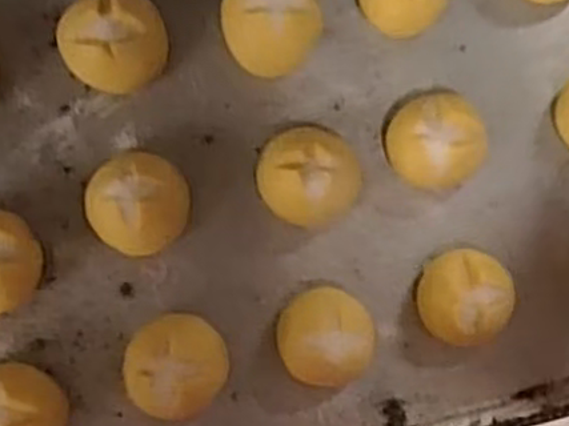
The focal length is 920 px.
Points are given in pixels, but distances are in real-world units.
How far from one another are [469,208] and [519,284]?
0.04m

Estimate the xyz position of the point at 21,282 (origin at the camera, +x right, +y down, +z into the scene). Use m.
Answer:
(-0.104, 0.028, 0.376)

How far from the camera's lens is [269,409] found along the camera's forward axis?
1.305ft

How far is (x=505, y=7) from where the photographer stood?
412mm

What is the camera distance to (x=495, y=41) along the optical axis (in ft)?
1.35

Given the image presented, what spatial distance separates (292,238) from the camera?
40.7cm

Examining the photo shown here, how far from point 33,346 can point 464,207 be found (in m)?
0.20

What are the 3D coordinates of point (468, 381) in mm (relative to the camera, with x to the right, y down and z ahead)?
(82, 75, 402)

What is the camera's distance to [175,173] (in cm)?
39.4

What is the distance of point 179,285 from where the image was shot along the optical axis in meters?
0.40

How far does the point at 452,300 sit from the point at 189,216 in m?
0.12

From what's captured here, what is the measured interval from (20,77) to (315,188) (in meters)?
0.13

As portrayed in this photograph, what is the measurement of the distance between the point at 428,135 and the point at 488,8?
2.91 inches

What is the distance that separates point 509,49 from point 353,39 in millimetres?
71

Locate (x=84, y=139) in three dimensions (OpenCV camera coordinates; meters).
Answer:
(-0.085, -0.031, 0.404)

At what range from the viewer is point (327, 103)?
0.41 metres

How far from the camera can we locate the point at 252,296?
1.325 ft

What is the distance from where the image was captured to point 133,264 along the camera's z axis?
1.310 feet
